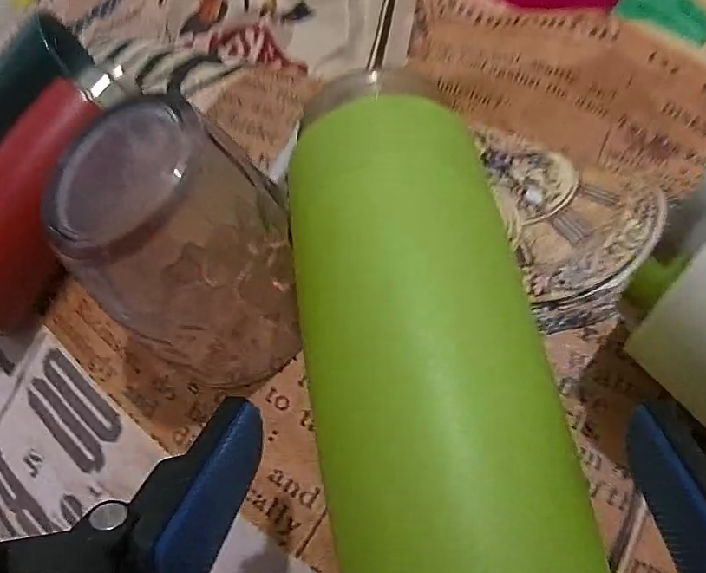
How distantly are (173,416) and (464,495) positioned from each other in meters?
0.128

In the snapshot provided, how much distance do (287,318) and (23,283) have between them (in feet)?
0.407

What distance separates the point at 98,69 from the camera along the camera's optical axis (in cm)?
21.3

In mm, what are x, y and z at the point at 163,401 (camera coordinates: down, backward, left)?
(43, -191, 72)

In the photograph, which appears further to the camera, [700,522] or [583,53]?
[583,53]

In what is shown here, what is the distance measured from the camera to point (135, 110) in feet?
0.448

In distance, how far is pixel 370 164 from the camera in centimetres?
13.7

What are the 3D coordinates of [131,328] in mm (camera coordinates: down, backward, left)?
(13, -150, 66)

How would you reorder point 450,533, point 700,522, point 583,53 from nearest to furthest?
point 700,522 < point 450,533 < point 583,53

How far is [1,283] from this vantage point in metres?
0.190

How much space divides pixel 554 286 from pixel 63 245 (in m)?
0.153

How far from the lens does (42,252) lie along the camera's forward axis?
0.669 feet

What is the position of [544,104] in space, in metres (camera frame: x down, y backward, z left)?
(-0.115, -0.309, -0.118)

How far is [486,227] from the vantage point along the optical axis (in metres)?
0.132

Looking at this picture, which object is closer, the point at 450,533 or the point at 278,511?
the point at 450,533

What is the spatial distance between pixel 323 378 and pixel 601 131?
0.262 metres

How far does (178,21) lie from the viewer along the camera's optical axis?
18.67 inches

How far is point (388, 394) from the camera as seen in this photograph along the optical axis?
110 mm

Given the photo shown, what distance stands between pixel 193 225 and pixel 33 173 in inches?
4.72

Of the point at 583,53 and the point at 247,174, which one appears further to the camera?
the point at 583,53

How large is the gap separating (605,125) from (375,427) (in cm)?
27.3

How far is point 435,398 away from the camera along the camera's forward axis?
0.106 m

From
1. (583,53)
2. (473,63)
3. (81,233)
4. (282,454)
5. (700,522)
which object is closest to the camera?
(700,522)
